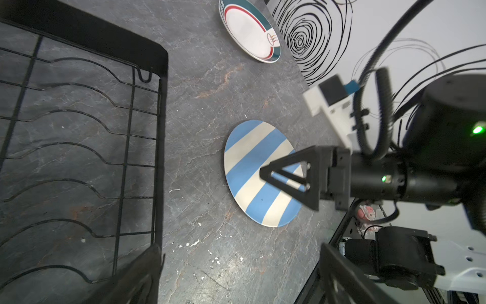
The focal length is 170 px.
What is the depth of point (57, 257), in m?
0.16
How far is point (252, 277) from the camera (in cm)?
26.1
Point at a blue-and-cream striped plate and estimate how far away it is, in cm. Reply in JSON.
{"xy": [257, 144], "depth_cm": 35.6}
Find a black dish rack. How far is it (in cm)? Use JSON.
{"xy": [107, 146], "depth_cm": 21.0}
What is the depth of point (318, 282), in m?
0.33
